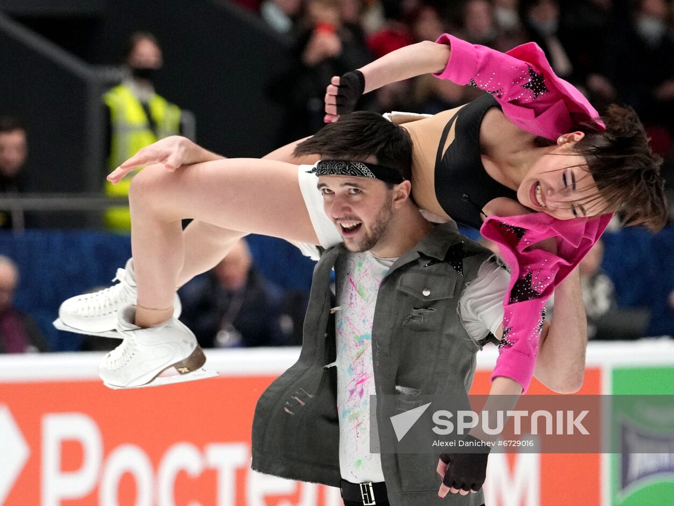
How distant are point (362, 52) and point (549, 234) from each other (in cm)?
851

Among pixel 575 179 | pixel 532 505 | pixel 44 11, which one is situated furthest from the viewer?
pixel 44 11

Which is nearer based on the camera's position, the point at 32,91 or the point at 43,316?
the point at 43,316

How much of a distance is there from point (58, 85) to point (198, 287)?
367cm

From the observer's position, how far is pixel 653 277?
12948 millimetres

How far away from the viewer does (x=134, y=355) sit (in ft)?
21.0

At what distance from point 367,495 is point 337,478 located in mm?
125

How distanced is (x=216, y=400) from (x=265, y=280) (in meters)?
2.48

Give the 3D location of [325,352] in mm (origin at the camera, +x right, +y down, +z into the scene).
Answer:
(-32, 284, 6199)

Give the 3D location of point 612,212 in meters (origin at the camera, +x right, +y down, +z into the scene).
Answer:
(0.70, -0.10, 5.54)

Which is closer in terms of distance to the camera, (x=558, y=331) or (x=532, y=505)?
(x=558, y=331)

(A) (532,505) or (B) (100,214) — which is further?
(B) (100,214)

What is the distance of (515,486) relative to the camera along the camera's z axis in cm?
883

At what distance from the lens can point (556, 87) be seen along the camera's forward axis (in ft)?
18.7

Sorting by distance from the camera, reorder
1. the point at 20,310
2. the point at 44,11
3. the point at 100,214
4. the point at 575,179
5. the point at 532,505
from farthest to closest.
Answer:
the point at 44,11 > the point at 100,214 > the point at 20,310 > the point at 532,505 > the point at 575,179

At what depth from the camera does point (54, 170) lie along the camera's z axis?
556 inches

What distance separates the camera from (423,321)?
19.5 ft

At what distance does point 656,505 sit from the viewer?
29.8 ft

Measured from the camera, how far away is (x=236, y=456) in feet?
27.8

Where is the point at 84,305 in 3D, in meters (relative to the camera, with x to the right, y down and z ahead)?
(-0.79, 0.16, 6.79)

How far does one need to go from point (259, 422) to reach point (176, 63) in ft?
31.3

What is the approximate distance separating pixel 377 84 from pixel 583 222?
65 centimetres

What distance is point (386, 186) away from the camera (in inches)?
228
